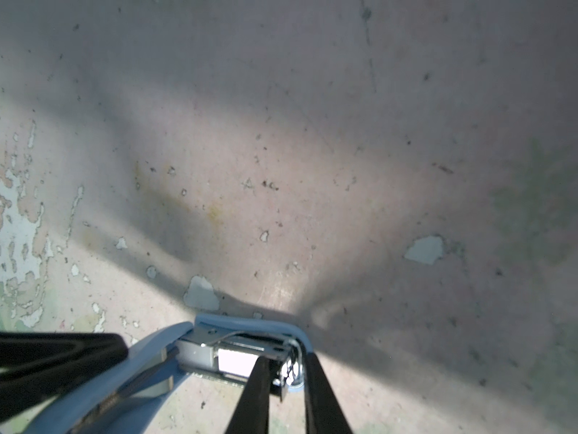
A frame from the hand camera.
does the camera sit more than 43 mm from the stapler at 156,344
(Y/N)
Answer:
Y.
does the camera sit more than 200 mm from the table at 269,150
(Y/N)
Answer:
N.
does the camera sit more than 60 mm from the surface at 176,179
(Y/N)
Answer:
Y.
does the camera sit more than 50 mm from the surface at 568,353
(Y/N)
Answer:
Y.
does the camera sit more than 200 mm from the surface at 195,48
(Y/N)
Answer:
N.
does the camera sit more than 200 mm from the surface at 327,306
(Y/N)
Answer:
N.
